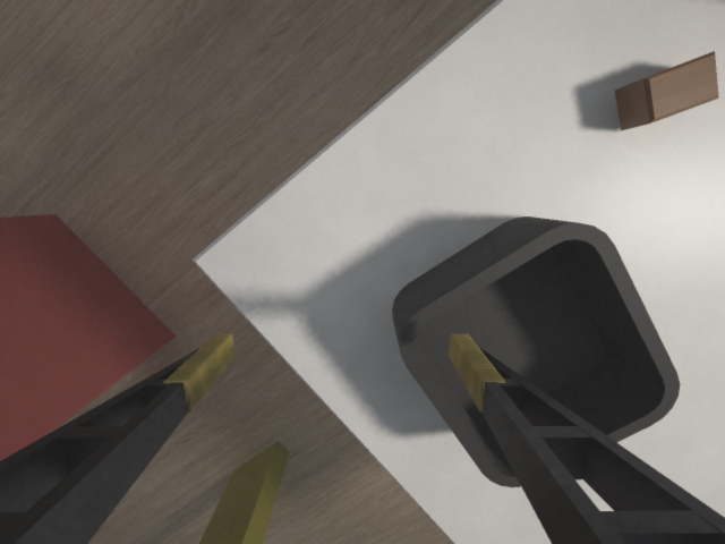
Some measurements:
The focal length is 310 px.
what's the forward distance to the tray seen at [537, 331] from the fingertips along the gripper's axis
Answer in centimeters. Roughly 4.6 centimeters.
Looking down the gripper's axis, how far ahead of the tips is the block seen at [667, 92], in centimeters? Still 3.1 centimeters.
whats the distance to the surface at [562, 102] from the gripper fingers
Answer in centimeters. I estimate 14.1 centimeters.
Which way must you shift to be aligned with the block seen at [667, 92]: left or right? Hmm, right.
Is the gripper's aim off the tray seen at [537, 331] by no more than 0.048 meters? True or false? false
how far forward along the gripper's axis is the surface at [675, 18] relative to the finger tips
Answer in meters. Something like 0.047 meters.
